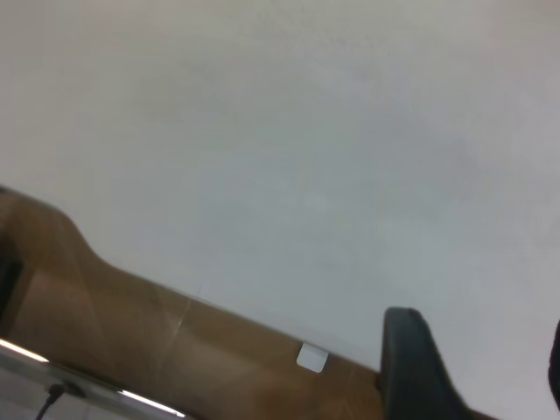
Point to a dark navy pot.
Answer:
I don't see the dark navy pot anywhere in the frame.
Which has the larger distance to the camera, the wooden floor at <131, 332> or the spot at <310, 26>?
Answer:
the wooden floor at <131, 332>
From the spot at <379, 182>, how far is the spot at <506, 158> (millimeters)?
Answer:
around 107mm
